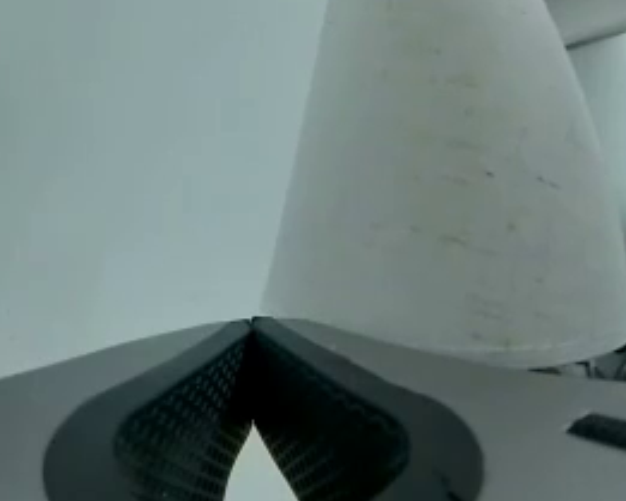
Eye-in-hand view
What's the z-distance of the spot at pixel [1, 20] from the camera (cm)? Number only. 31
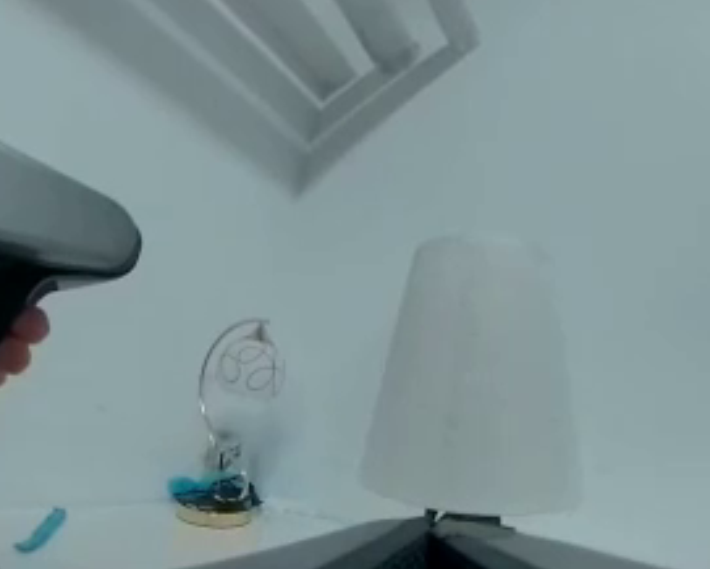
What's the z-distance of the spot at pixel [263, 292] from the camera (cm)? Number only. 108
